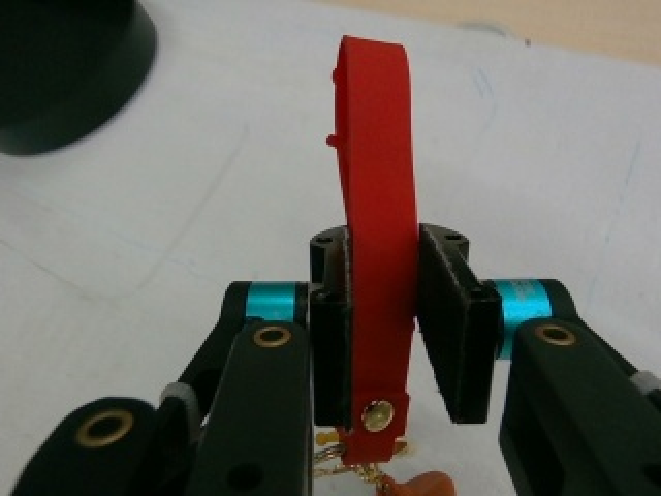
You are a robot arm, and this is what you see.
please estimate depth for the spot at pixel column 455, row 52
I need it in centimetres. 26.4 centimetres
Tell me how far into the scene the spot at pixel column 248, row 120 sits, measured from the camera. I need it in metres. 0.275 metres
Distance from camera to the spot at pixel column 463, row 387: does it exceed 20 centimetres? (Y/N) N
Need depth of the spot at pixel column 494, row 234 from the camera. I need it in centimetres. 21.1 centimetres
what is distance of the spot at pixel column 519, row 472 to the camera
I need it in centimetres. 6.9 centimetres
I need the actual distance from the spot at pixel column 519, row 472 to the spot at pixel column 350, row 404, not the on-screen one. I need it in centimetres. 3.1 centimetres
